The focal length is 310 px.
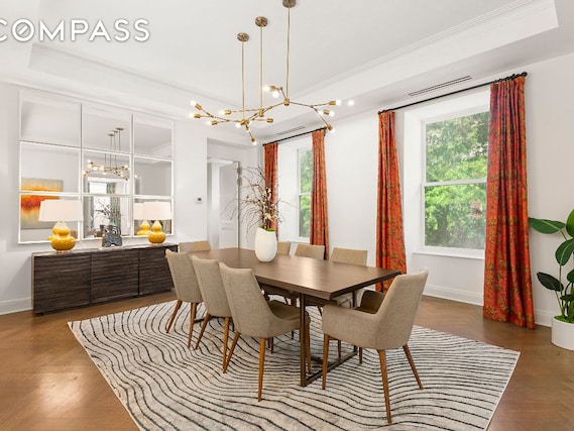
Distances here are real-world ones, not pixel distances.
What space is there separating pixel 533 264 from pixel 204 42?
4.43m

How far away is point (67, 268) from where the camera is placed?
12.9ft

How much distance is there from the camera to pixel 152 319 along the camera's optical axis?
3618mm

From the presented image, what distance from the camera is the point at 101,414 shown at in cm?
191

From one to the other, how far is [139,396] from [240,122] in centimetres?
246

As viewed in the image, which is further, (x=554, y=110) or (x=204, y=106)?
(x=204, y=106)

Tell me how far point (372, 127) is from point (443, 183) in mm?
1350

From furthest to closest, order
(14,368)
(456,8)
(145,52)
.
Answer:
(145,52), (456,8), (14,368)

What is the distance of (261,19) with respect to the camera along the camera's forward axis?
10.1 ft

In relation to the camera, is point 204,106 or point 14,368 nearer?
point 14,368

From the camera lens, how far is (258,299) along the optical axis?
6.88 feet

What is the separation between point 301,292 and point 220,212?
5.70 metres

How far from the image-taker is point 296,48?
144 inches

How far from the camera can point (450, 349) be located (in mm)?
2763

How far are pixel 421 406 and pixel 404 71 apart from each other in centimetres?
353

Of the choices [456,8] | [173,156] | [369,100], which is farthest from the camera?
[173,156]

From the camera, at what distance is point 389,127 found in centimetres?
456

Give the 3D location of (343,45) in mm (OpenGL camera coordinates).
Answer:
(652, 1953, -3606)

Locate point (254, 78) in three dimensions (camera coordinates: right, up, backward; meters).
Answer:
(-0.46, 1.95, -4.45)

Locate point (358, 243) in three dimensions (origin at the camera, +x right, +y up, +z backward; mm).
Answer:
(1173, -462, -5116)

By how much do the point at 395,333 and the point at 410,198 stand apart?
3.15 meters

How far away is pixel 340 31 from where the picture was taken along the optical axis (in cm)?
332

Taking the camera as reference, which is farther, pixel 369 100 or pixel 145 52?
pixel 369 100
